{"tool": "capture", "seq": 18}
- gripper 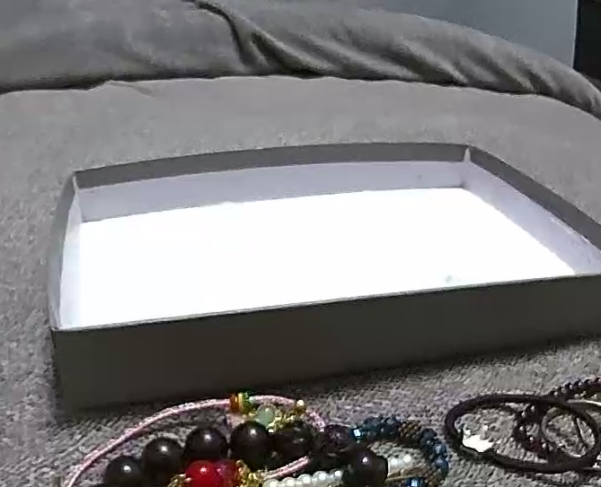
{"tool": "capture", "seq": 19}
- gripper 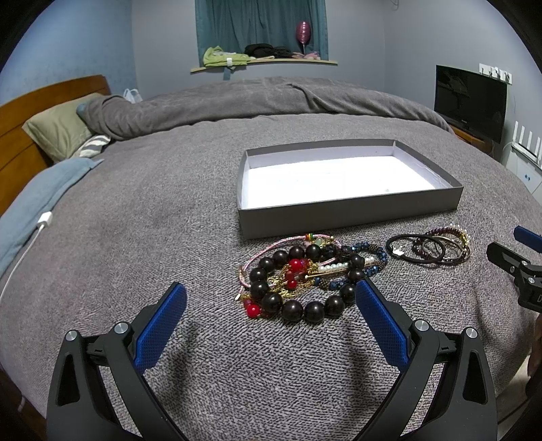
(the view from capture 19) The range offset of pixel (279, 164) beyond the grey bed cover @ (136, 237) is 12.4 cm.
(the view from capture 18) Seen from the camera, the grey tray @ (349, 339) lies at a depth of 20.3 cm.
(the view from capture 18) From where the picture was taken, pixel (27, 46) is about 72.1 cm away.
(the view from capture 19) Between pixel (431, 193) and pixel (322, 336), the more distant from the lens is pixel (431, 193).
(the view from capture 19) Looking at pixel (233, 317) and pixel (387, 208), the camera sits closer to pixel (233, 317).
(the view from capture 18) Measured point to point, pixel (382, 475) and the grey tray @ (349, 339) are 5.7 cm apart.
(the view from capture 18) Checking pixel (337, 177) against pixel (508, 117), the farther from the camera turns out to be pixel (508, 117).
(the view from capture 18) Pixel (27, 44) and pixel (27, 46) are 0.4 cm apart.
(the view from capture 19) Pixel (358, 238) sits 19.2 cm from the camera.
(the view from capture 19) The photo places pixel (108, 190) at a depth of 35.2 cm.
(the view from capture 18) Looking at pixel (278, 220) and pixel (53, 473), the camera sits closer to pixel (53, 473).
